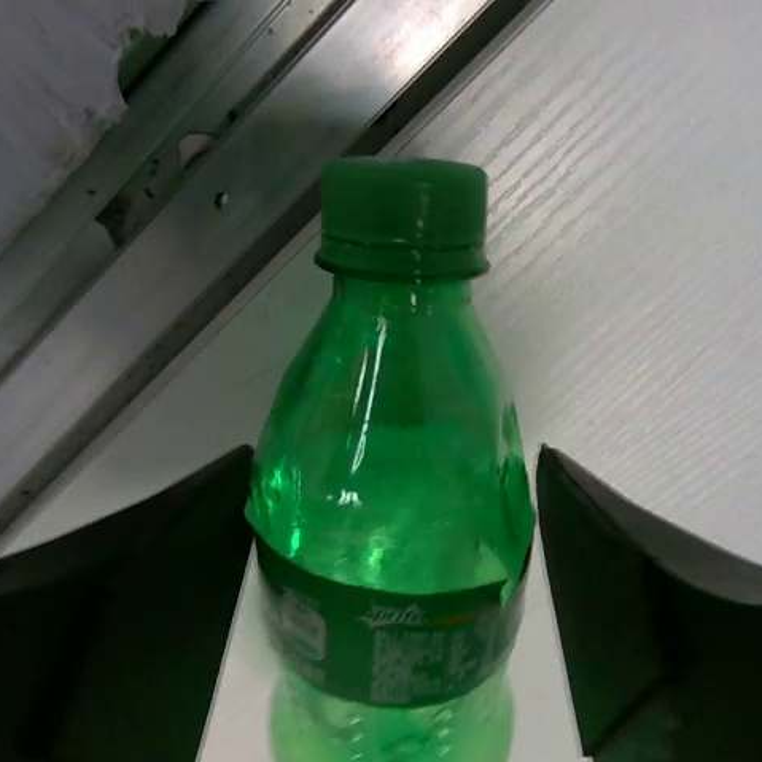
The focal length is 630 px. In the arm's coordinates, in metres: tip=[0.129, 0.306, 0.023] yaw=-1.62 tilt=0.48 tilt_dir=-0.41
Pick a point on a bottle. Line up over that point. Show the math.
Bottle: at (388, 509)
Spot straight below the gripper: (397, 460)
Error right in the picture ≈ -0.007 m
Error up in the picture ≈ 0.015 m (measured parallel to the ground, though from here the point appears below the landing spot)
Picture right, in the arm's axes = (cos(yaw), sin(yaw)) = (cos(-1.62), sin(-1.62)) = (-0.049, -0.999)
Picture up, in the arm's axes = (-sin(yaw), cos(yaw)) = (0.999, -0.049)
Move = error right × picture right + error up × picture up = -0.007 × (-0.049, -0.999) + 0.015 × (0.999, -0.049) = (0.015, 0.006) m
Target = tip + move = (0.129, 0.306) + (0.015, 0.006) = (0.144, 0.312) m
Distance to move = √(0.015² + 0.006²) = 0.016 m
Already lined up (within 0.02 m)? 0.016 < 0.02, so yes
